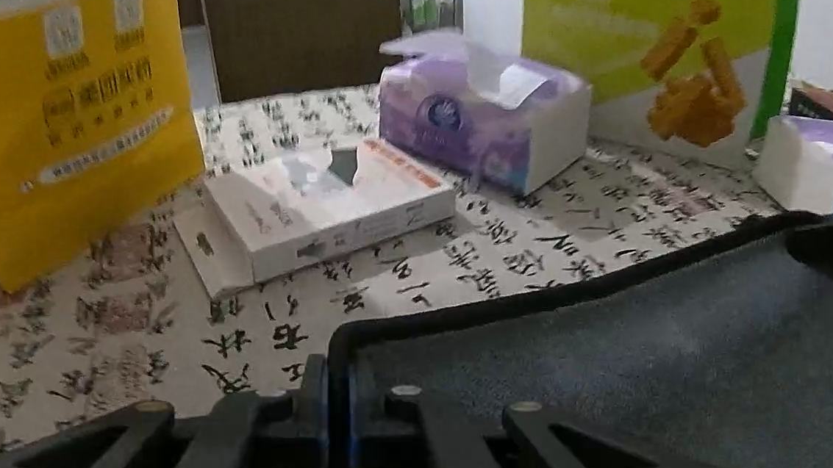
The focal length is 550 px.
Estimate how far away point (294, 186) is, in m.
0.33
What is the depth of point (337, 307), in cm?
27.5
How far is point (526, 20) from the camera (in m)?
0.41
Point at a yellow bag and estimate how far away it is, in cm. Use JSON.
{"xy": [37, 36], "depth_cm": 23.4}
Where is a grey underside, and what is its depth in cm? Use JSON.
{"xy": [748, 361], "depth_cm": 19.9}
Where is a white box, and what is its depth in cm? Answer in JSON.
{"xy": [295, 211], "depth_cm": 31.0}
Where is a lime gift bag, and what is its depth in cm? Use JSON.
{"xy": [666, 29], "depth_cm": 35.2}
